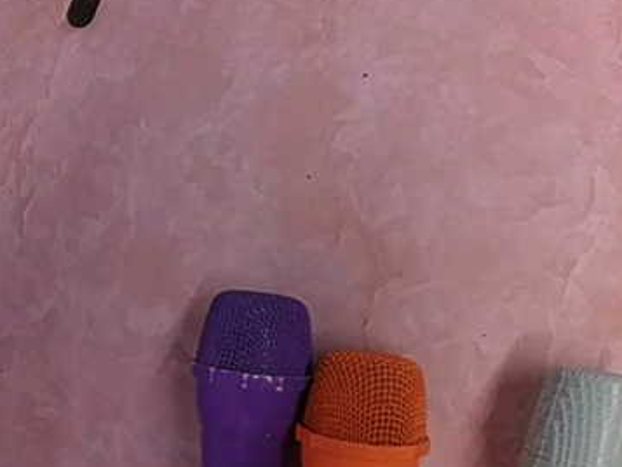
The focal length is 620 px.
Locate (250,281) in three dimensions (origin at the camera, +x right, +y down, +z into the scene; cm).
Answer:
(-2.7, 2.1, 27.3)

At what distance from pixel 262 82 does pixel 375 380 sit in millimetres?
156

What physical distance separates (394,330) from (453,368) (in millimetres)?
29

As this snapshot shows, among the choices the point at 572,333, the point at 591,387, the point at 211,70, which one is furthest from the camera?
the point at 211,70

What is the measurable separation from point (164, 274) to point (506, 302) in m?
0.156

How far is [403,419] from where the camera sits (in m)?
0.205

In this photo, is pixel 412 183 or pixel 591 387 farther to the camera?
pixel 412 183

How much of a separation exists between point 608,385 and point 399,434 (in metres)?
0.074

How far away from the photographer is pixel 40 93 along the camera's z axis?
1.101 ft

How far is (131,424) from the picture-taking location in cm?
27.5

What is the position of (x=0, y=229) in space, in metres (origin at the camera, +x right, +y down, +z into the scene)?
(-0.178, -0.004, 0.324)

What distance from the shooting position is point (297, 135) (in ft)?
0.923

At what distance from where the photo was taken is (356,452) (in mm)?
197

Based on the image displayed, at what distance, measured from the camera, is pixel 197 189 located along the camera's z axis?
0.952ft

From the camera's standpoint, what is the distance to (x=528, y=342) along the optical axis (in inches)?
9.19

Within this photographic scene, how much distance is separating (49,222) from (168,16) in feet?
0.419

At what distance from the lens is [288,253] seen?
27.0cm

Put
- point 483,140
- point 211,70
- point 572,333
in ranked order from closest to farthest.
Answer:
1. point 572,333
2. point 483,140
3. point 211,70

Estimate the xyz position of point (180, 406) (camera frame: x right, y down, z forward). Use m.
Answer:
(-0.061, 0.078, 0.270)

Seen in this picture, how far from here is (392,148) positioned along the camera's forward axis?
0.267 m

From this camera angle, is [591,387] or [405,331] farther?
[405,331]

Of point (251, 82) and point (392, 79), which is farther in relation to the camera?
point (251, 82)

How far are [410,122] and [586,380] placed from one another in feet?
0.441
